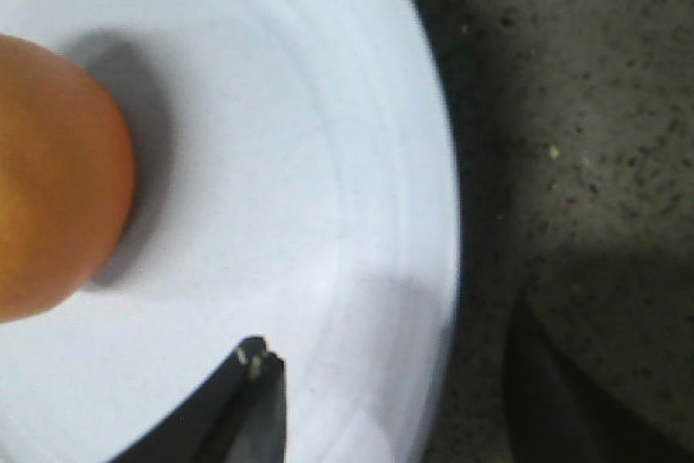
From where the fingers are now, what move reaches the plate at x=355, y=172? Give all three directions. Report lengths in centimetres. Roughly is fine. Format: JSON Positive means left and down and forward. -> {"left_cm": 1, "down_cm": -2, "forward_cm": 5}
